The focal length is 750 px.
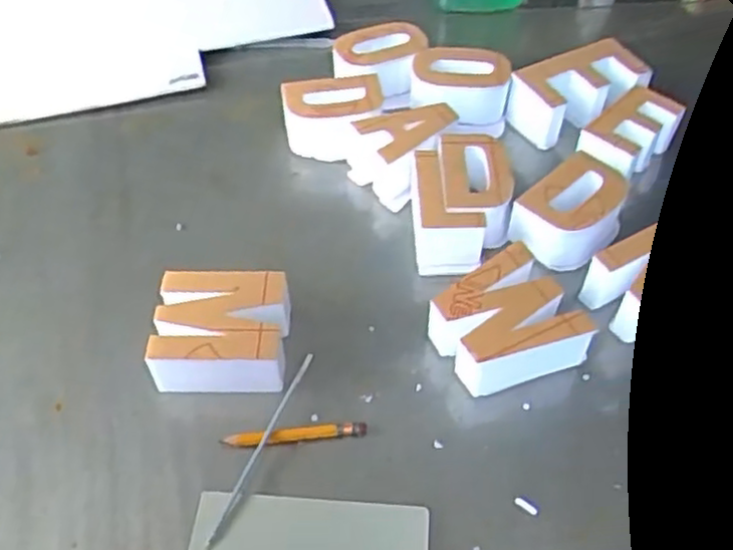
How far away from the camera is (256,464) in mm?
465

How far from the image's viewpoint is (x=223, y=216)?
1.993ft

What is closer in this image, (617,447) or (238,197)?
(617,447)

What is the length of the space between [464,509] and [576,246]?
0.21 meters

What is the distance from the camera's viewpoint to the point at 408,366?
20.27 inches

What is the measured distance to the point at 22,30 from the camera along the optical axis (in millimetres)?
1391

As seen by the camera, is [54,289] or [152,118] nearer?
[54,289]

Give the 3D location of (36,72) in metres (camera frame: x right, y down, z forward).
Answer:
(-0.638, -0.391, 1.447)

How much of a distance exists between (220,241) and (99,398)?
159mm

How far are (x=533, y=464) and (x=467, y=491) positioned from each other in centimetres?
4.7

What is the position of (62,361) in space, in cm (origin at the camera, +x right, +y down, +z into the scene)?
(-20.5, 5.8, 50.4)

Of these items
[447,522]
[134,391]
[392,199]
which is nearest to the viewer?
[447,522]

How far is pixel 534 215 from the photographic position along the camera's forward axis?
545mm

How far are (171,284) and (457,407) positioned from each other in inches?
8.26

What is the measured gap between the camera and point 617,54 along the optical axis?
0.68 m

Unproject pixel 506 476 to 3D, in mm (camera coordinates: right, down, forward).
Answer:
(87, 125, 465)

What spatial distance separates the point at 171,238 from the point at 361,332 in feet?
0.58

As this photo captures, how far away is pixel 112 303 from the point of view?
1.782 ft

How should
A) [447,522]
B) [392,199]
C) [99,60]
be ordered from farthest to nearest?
[99,60]
[392,199]
[447,522]

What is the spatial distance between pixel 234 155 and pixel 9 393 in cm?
27.5

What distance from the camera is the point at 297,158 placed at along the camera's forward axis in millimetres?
646

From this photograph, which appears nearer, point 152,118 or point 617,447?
point 617,447

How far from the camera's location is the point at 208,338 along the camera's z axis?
0.48 metres
